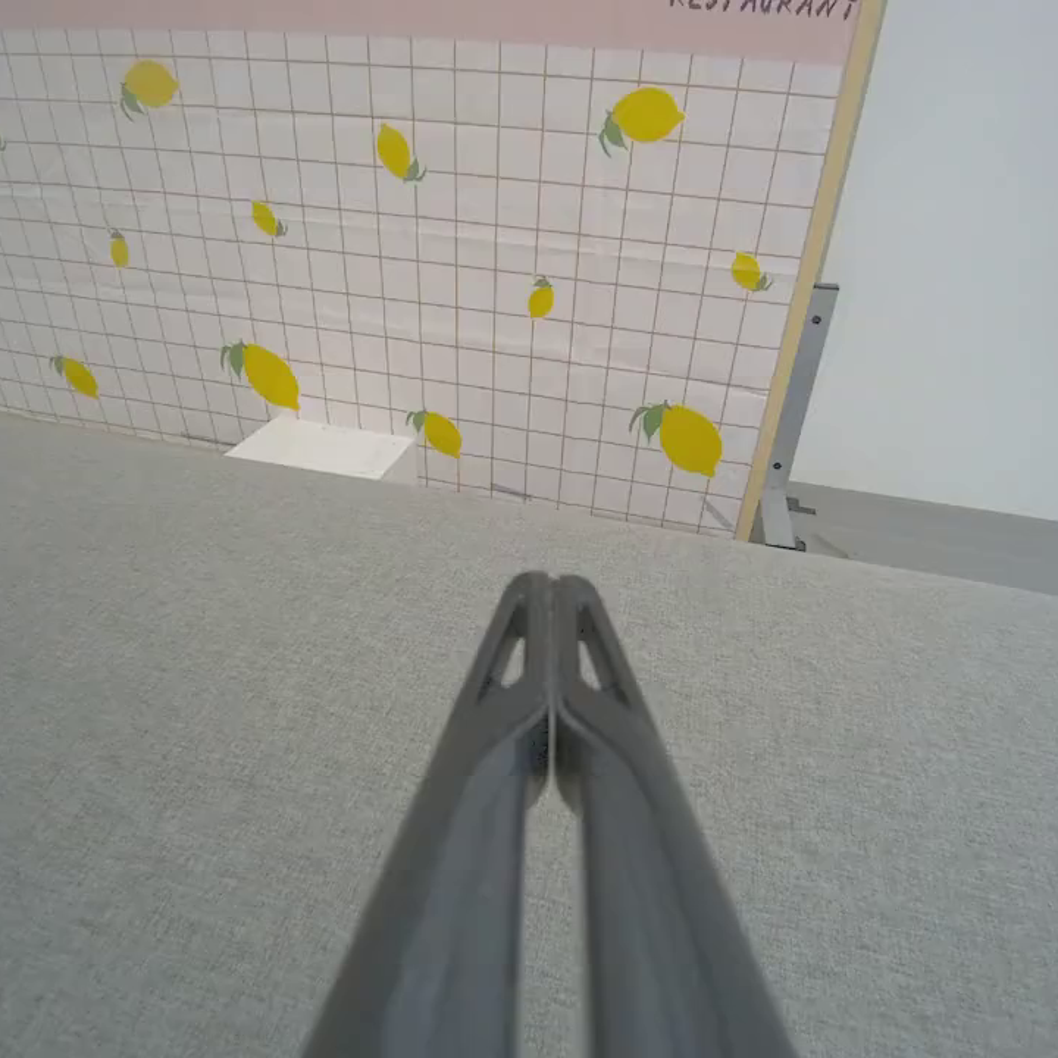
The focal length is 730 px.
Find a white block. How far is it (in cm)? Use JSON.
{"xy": [312, 445], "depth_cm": 99.3}
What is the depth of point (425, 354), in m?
0.96
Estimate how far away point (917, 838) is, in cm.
26.4
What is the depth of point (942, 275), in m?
0.92
